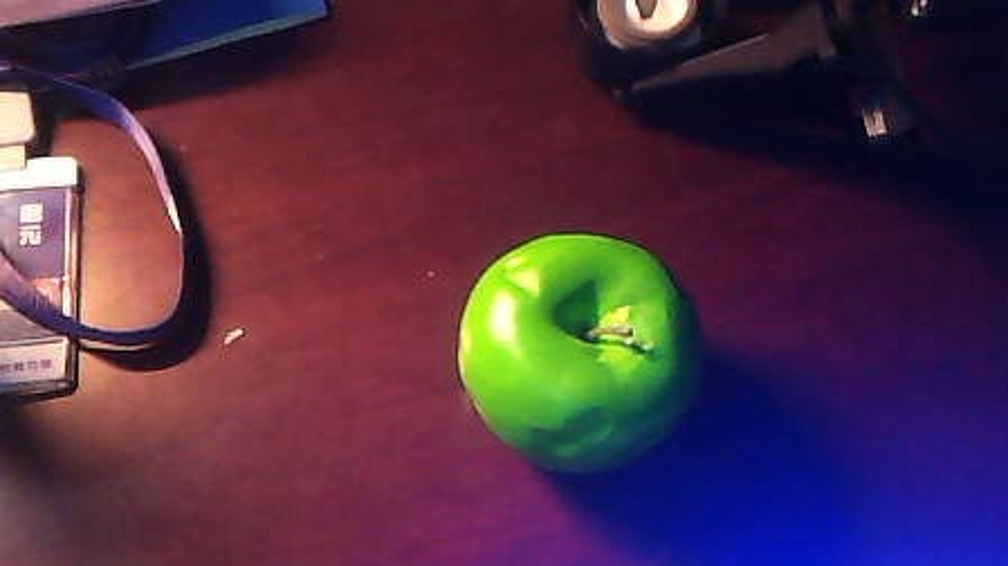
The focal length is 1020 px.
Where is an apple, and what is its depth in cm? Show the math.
Location: (578, 324)
Edges: (459, 352), (699, 352)
Span in the image = 699 - 459 = 240 px
Physical span ≈ 7.7 cm
Depth = focal length × physical span / span in the image = 1020 × 7.7 / 240 = 32.7 cm
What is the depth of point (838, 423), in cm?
38.0
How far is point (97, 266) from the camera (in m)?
0.417
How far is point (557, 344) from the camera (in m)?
0.312
